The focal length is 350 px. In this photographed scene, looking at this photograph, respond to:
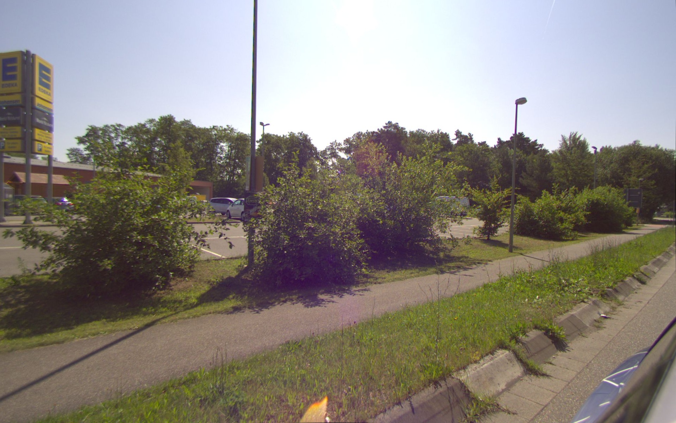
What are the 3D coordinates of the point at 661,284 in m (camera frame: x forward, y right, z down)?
(7.40, 6.95, 1.58)

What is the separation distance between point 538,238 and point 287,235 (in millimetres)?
18310

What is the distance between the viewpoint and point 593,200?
30806mm

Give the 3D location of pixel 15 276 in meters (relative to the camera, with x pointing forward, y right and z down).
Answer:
(7.00, -6.37, 1.33)

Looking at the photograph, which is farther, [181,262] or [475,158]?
[475,158]

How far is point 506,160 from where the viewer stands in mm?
70995

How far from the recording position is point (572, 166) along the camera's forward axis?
225 feet

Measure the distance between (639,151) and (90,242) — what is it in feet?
276

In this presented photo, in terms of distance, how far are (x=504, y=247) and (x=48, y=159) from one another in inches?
921

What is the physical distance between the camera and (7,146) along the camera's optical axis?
16.8 meters

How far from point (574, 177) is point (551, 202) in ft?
160

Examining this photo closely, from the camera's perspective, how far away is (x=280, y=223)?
358 inches

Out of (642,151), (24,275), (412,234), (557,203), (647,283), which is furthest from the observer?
(642,151)

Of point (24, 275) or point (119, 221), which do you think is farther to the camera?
point (24, 275)

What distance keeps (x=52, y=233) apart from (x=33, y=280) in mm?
920

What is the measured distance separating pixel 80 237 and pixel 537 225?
2367 centimetres

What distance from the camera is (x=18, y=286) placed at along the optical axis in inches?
253

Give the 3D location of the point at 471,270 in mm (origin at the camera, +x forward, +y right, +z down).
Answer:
(9594, 3778, 1677)

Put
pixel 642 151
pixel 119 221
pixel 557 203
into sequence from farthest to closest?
pixel 642 151 → pixel 557 203 → pixel 119 221

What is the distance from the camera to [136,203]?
24.2 ft

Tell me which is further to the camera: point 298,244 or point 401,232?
point 401,232

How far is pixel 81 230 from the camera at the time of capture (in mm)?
6166

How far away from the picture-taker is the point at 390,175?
1386cm
